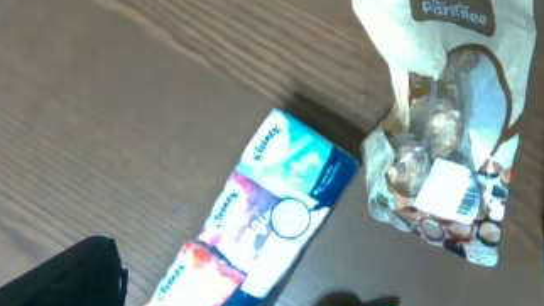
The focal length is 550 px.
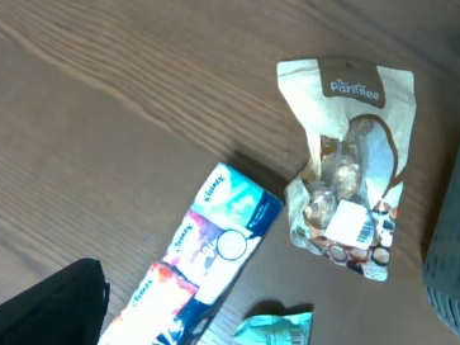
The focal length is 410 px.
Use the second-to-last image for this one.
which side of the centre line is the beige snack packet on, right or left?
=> Right.
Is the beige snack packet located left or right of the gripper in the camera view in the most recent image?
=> Right.
